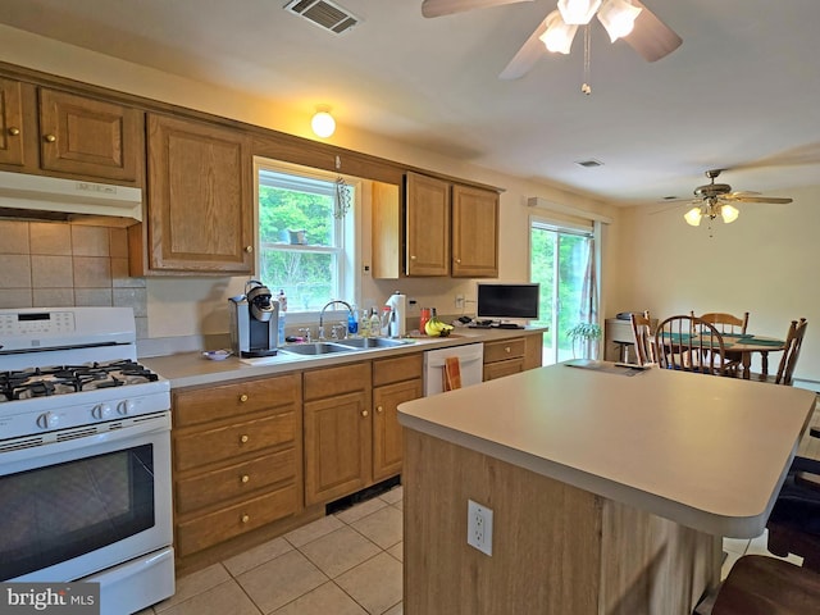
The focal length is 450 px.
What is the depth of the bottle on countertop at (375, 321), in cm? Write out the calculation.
Opposite edges: (374, 307), (376, 337)
Real span ~ 22.1 cm
Span in the image = sqrt((376 - 374)**2 + (337 - 307)**2) = 30 px
Depth = focal length * real span / span in the image = 450 * 22.1 / 30 = 331.5 cm
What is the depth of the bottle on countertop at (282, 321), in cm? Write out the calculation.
Opposite edges: (281, 289), (283, 345)
Real span ~ 34.1 cm
Span in the image = sqrt((283 - 281)**2 + (345 - 289)**2) = 56 px
Depth = focal length * real span / span in the image = 450 * 34.1 / 56 = 274.0 cm
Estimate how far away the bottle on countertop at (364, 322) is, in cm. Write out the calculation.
Opposite edges: (364, 309), (364, 337)
Real span ~ 20.2 cm
Span in the image = 337 - 309 = 28 px
Depth = focal length * real span / span in the image = 450 * 20.2 / 28 = 324.6 cm
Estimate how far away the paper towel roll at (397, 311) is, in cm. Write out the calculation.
Opposite edges: (396, 291), (396, 338)
Real span ~ 33.3 cm
Span in the image = 338 - 291 = 47 px
Depth = focal length * real span / span in the image = 450 * 33.3 / 47 = 318.8 cm
